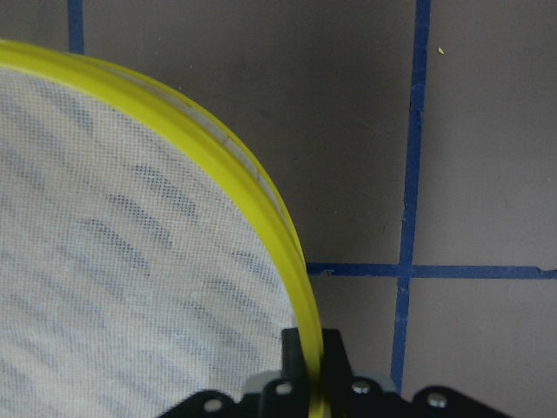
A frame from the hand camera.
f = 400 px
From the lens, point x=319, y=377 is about 13 cm away.
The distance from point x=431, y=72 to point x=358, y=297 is 17 cm.
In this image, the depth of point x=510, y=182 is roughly 30 cm.
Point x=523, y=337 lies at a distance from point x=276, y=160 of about 24 cm.
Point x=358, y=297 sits 31 cm from the camera.
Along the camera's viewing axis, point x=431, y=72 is 28 cm out.
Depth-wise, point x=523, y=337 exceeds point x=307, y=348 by 19 cm.
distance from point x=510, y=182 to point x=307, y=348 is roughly 24 cm
